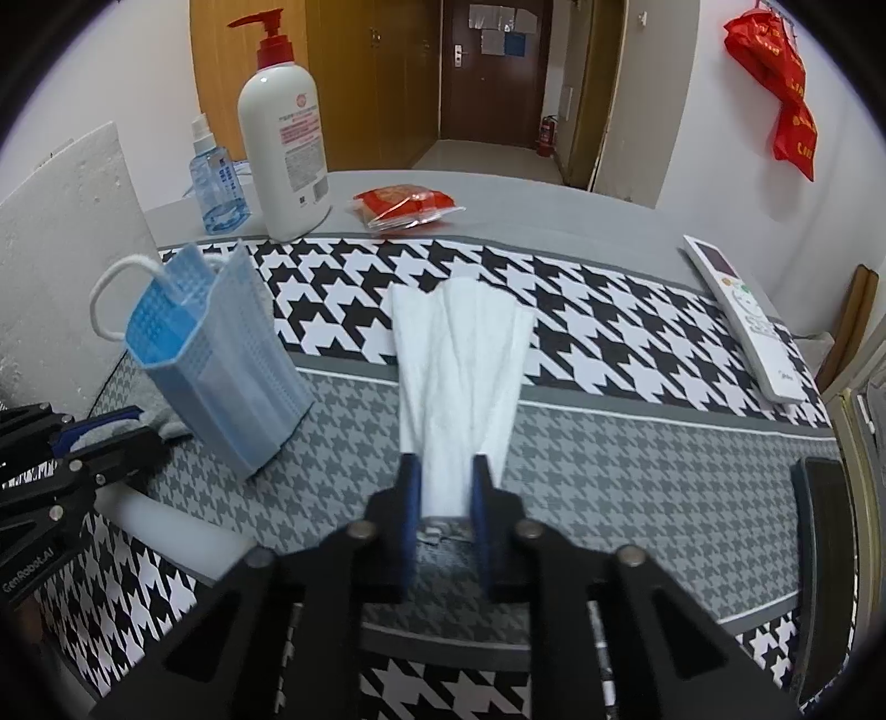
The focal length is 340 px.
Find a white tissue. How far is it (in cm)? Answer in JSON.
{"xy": [460, 360], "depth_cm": 13.9}
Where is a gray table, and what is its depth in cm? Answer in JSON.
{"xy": [554, 211], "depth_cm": 27.7}
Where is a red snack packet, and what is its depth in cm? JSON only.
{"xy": [405, 205], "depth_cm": 22.5}
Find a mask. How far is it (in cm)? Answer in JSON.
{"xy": [216, 360], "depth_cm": 7.0}
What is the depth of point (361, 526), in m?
0.080
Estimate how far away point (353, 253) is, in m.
0.223
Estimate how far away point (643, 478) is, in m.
0.128
